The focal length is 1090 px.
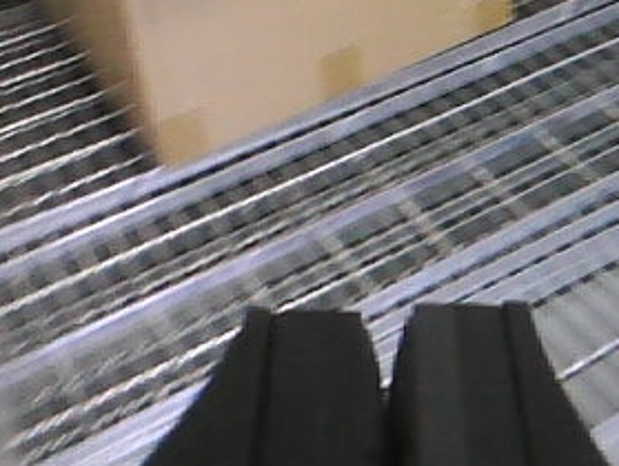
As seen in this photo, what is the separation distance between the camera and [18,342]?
1135 millimetres

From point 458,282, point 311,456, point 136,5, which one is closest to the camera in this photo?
point 311,456

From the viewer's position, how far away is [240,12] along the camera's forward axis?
1.126m

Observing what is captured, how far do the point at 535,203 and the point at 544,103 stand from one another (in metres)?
0.158

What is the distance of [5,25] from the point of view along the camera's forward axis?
1.511m

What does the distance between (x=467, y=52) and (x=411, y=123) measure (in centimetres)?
11.3

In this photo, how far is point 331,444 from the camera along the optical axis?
106mm

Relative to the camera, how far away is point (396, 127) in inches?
51.74

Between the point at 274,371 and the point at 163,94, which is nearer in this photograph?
the point at 274,371

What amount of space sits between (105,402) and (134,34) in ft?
1.177

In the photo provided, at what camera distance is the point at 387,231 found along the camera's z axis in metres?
1.222

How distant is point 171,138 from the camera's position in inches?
46.27

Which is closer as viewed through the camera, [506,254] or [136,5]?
[136,5]

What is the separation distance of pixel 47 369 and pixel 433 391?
1.050 meters

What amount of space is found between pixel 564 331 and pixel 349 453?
1170 millimetres

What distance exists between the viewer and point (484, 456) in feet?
0.336

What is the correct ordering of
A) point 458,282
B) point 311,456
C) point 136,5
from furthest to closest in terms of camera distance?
point 458,282 → point 136,5 → point 311,456

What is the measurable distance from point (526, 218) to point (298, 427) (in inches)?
44.08

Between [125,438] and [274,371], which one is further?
[125,438]

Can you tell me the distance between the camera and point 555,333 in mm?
1228

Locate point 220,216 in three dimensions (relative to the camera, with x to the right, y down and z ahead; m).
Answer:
(-0.098, -0.019, 1.223)

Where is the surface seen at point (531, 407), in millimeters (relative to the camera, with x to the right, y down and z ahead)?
(22, 17, 109)

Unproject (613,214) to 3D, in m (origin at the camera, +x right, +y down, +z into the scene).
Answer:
(0.351, -0.021, 1.250)
